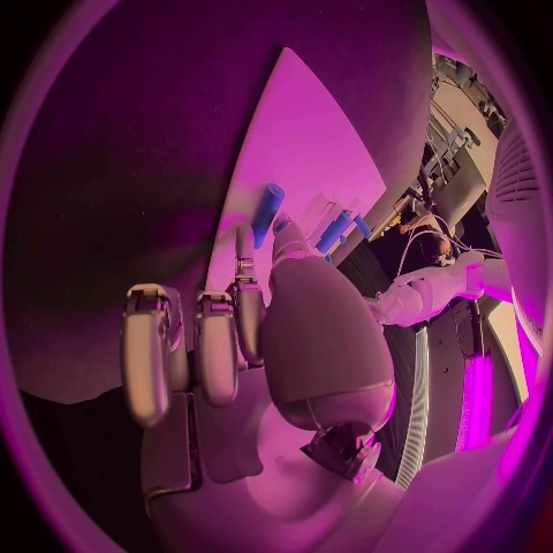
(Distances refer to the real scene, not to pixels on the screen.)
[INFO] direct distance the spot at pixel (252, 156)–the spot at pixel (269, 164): 1.5 centimetres
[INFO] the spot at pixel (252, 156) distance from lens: 8.3 centimetres
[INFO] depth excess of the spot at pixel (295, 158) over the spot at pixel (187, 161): 3.8 centimetres
